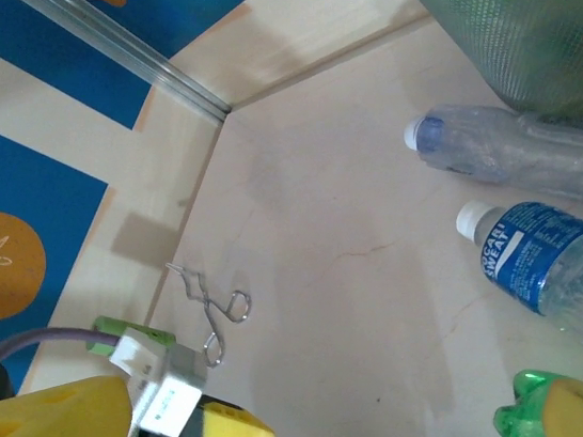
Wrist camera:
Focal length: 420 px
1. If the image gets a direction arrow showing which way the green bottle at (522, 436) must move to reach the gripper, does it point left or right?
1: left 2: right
1
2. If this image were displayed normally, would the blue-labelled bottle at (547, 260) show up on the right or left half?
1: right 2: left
1
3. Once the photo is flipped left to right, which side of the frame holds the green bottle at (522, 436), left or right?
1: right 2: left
2
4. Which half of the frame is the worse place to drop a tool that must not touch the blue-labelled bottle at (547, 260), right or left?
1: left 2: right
2
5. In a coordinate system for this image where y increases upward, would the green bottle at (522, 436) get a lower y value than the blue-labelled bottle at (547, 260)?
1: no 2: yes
2
